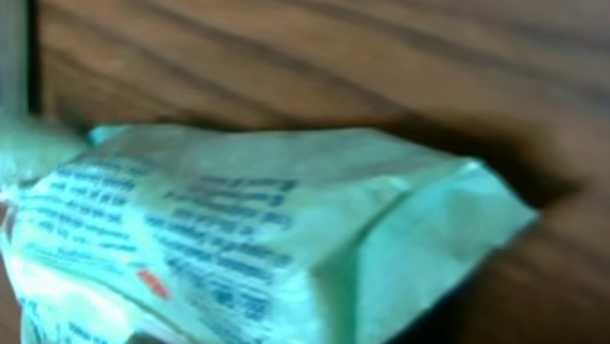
From the viewpoint of this photo, the spot at (423, 9) is 7.2 cm away.
The scene depth at the spot at (487, 162) is 7.2 cm.
Looking at the spot at (138, 42) and the spot at (47, 86), what sits nearer the lens is the spot at (138, 42).
From the viewpoint of this photo, the spot at (432, 45) is 7.3 cm away.
The scene depth at the spot at (419, 22) is 7.3 cm.
The camera is separated from the spot at (215, 232) by 7.3 cm.
